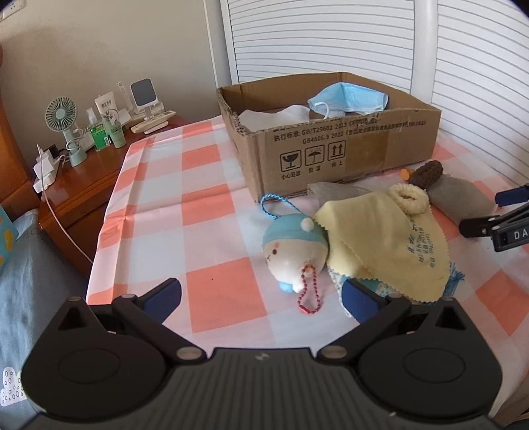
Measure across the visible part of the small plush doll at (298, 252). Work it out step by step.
True size ≈ 4.3 cm
Edge pixels: (263, 254), (327, 252)
Size in the image = √((327 - 263)² + (254 - 252)²) = 64 px
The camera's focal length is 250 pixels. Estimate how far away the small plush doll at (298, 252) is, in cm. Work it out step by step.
Depth = focal length × true size / size in the image = 250 × 4.3 / 64 = 16.8 cm
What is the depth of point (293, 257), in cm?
15.4
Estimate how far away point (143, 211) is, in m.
0.257
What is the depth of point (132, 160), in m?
0.365
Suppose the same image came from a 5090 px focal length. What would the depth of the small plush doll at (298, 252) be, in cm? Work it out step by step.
Depth = focal length × true size / size in the image = 5090 × 4.3 / 64 = 342.0 cm
